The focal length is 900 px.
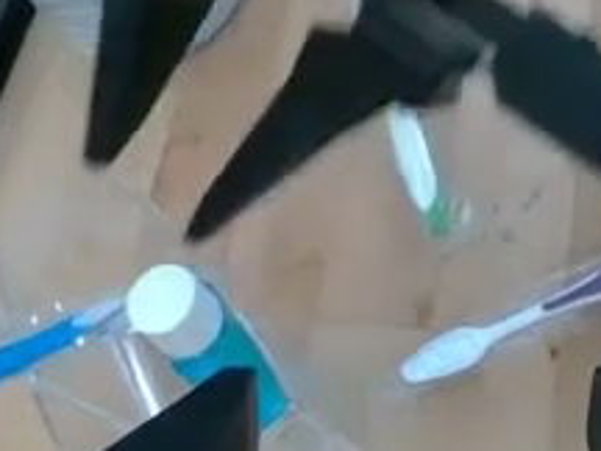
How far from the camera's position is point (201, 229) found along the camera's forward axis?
0.778 ft

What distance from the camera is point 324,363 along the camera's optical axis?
13.44 inches

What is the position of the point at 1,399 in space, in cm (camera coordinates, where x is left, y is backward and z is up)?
(12.7, -38.9, -7.5)

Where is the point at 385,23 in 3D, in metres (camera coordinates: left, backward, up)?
(-0.019, -0.198, 0.044)

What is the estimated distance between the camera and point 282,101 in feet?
0.696

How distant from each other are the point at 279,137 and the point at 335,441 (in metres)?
0.148

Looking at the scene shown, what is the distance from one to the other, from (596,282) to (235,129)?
0.591ft

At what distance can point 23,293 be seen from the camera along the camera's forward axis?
1.353 ft

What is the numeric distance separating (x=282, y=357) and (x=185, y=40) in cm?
14.9

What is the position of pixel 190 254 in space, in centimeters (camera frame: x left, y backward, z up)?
(4.6, -38.8, -1.3)

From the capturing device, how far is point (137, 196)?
41.5 centimetres

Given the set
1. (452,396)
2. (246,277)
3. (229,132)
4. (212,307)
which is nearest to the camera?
(212,307)

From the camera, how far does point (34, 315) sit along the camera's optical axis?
0.404 meters

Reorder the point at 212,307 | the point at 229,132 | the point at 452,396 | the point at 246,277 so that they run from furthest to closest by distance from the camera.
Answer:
the point at 229,132, the point at 246,277, the point at 452,396, the point at 212,307

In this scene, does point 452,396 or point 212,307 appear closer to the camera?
point 212,307

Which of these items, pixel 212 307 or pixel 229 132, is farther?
pixel 229 132

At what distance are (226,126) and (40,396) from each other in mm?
143

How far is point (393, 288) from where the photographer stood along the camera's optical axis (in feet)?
1.136

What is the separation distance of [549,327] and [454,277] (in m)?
0.041

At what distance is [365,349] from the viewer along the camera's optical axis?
0.338 m

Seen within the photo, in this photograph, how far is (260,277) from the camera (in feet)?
1.216

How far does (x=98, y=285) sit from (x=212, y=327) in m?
0.141
